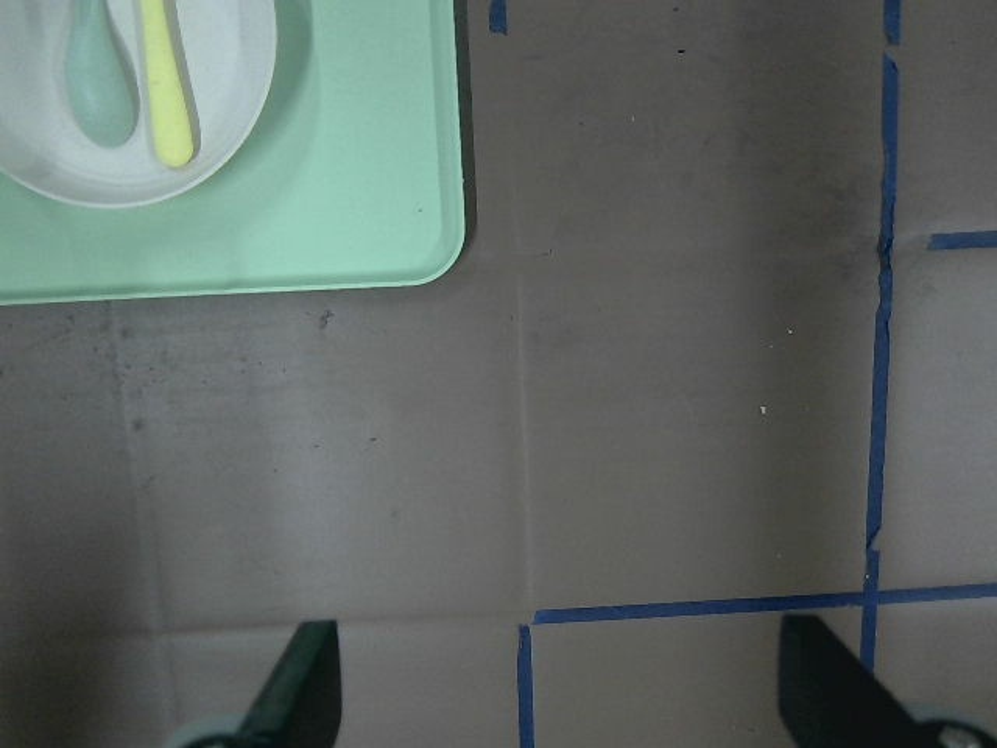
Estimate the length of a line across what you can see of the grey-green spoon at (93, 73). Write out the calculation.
Real span ≈ 3.9 cm
Edges: (65, 79), (131, 67)
Span in the image = √((131 − 65)² + (79 − 67)²) = 67 px
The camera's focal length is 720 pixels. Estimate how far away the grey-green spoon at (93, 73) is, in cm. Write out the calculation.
Depth = focal length × real span / span in the image = 720 × 3.9 / 67 = 41.9 cm
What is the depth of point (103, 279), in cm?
44.0
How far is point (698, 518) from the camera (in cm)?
48.1
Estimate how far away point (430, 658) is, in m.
0.49
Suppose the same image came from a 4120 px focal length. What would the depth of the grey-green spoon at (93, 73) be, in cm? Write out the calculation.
Depth = focal length × real span / span in the image = 4120 × 3.9 / 67 = 239.8 cm
